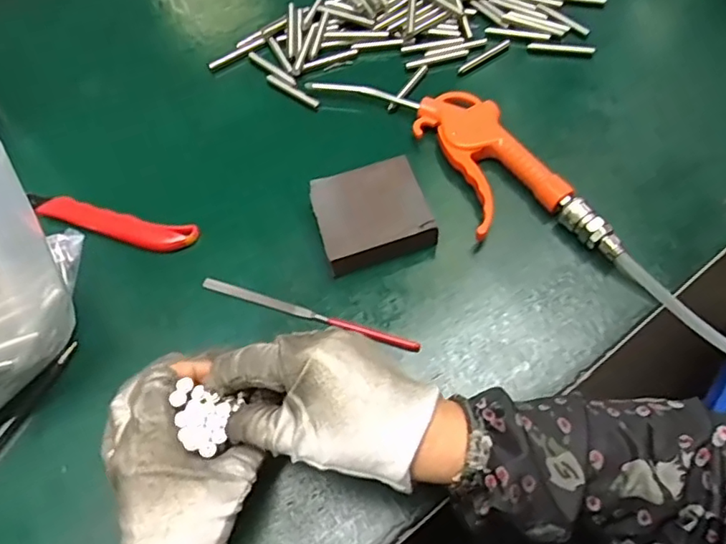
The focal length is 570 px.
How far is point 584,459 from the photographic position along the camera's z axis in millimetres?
277

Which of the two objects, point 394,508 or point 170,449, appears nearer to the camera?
point 170,449

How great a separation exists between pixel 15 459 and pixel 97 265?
13.8 centimetres

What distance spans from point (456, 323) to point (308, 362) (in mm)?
143

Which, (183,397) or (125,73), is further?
(125,73)

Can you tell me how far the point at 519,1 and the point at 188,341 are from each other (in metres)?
0.43

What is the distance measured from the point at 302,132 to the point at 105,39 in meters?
0.22

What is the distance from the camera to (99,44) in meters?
0.55

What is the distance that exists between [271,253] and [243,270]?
24mm

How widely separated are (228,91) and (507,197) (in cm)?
27.6

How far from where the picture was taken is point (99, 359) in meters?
0.40

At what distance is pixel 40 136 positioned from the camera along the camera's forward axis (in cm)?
53.3

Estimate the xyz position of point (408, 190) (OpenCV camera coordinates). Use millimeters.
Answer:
(33, -59, 402)

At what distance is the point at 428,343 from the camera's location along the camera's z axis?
383mm

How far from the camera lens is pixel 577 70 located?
1.595 feet

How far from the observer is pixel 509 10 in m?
0.53

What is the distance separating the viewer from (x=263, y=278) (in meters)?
0.42

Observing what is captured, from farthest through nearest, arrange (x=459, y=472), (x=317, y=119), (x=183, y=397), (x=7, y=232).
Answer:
(x=317, y=119), (x=7, y=232), (x=183, y=397), (x=459, y=472)

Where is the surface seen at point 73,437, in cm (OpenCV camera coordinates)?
(-18.5, 10.6, 37.4)

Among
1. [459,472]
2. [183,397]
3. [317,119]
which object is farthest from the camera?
[317,119]

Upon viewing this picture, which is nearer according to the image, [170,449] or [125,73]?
[170,449]

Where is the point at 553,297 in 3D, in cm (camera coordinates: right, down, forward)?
(13.4, 1.8, 39.3)

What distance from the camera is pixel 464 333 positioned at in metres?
0.39
